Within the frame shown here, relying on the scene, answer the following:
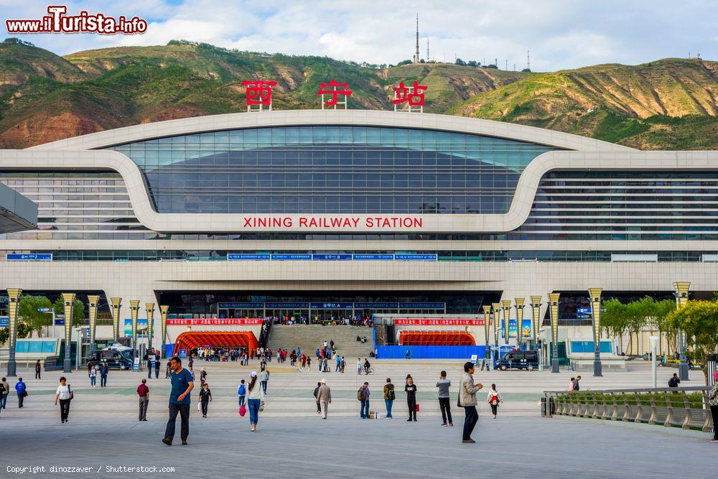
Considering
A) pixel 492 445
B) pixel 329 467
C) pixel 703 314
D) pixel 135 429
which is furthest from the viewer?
pixel 703 314

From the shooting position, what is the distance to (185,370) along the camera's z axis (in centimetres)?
2014

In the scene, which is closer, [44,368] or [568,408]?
[568,408]

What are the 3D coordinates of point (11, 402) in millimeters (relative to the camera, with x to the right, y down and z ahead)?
(-15049, 7051, 40156)

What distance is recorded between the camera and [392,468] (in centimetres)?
1498

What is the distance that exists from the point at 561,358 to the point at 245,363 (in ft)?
89.2

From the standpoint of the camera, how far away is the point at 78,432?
75.4 feet

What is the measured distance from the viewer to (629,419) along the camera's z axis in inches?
1038

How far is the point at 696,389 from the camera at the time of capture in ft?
69.2

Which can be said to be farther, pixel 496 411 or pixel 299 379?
pixel 299 379

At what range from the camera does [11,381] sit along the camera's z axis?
186 ft

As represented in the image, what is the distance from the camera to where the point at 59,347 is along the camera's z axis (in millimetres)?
75125

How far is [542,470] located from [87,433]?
12300 millimetres

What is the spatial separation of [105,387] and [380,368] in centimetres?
2948

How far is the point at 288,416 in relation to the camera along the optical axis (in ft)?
111

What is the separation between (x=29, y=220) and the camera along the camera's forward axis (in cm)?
2373

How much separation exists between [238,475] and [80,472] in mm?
2429

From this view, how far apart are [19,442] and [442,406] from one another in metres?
12.3

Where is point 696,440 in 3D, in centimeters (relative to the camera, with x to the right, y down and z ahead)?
(732, 436, 2012)

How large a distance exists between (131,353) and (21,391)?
3860cm

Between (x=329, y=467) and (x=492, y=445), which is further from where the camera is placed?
(x=492, y=445)

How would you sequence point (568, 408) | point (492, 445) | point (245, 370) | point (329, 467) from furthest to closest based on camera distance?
point (245, 370), point (568, 408), point (492, 445), point (329, 467)

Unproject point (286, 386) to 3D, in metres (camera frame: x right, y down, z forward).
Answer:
(-4.09, 8.27, 52.12)
